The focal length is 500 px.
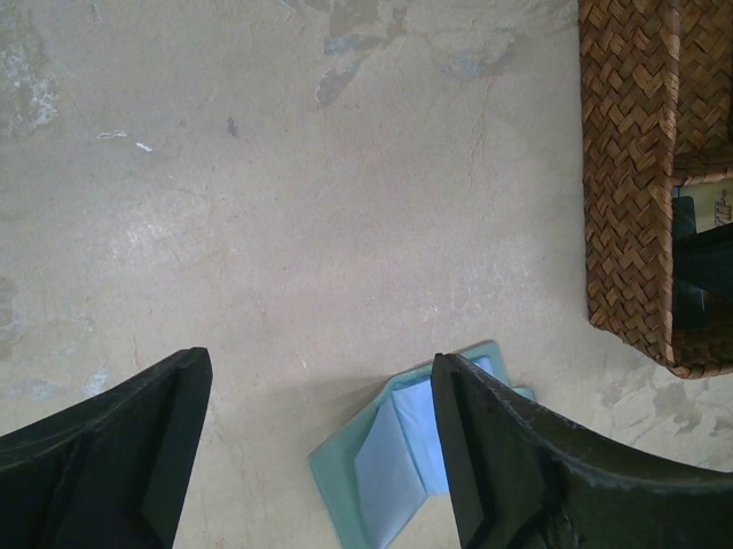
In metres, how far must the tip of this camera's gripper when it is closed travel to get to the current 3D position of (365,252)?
0.175

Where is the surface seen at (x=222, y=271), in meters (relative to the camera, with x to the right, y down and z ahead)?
(-0.092, -0.002, 0.311)

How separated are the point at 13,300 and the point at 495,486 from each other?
0.326 metres

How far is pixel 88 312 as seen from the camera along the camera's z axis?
1.013 feet

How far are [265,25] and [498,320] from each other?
0.772 feet

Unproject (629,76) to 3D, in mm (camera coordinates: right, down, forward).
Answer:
(134, -102, 257)

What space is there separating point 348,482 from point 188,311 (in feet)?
0.484

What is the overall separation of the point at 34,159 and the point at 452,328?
0.280 m

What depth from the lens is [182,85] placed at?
27.8cm

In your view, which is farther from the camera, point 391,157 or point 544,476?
point 391,157

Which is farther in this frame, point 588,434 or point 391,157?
point 391,157

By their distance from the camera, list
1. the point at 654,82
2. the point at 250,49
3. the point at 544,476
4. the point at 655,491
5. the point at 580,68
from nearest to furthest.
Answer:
the point at 655,491
the point at 544,476
the point at 654,82
the point at 250,49
the point at 580,68

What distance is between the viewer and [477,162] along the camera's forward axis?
12.18 inches

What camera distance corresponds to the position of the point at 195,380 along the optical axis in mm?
128

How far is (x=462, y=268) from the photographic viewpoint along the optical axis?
32.7 cm

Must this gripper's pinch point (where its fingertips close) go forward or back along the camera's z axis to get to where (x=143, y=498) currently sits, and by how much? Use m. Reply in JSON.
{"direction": "back", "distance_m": 0.052}

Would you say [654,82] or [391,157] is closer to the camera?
[654,82]

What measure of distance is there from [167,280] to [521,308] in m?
0.234

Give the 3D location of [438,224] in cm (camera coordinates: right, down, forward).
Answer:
(4.5, -3.2, 31.7)

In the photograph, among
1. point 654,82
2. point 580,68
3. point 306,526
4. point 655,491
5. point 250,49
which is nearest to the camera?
point 655,491

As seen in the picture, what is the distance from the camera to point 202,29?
0.890ft

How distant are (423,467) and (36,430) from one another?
0.314 metres

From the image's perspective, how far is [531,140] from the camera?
309mm

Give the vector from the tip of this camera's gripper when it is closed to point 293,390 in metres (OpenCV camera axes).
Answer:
(-0.037, 0.055, 0.191)

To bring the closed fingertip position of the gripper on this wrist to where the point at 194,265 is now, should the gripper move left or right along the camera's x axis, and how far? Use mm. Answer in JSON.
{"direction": "left", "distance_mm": 95}

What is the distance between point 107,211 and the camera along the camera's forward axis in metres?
0.293

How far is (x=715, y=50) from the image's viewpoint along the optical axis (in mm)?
302
